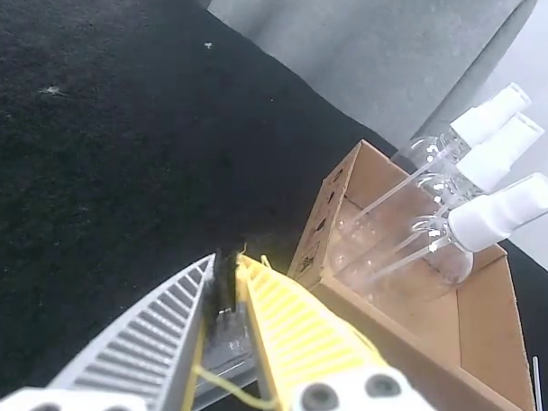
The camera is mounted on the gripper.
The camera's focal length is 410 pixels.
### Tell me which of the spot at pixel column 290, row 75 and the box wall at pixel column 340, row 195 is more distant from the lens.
the spot at pixel column 290, row 75

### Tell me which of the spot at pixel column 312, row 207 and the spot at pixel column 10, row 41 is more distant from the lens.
the spot at pixel column 312, row 207

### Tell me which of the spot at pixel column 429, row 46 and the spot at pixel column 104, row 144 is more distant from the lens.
the spot at pixel column 429, row 46

